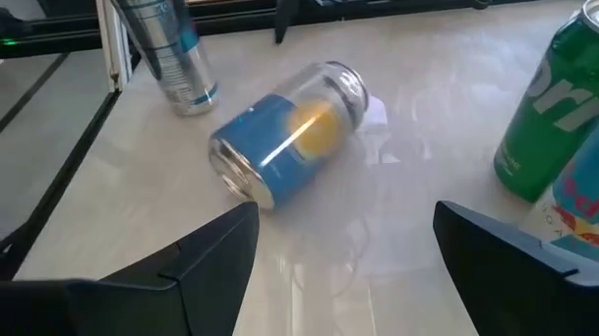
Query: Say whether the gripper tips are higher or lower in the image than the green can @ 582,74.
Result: lower
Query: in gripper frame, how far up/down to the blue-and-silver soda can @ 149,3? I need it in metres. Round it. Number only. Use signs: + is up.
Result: 0.08
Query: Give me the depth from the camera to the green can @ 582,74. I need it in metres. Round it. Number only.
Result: 0.15
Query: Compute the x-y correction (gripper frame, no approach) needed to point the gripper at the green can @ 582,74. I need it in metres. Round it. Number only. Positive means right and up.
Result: [0.12, 0.04]
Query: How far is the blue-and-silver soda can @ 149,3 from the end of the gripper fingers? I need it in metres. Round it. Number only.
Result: 0.24
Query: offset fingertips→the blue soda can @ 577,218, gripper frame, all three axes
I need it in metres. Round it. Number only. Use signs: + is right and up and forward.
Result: [0.11, -0.02, 0.03]
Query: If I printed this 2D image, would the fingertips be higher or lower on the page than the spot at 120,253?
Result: higher
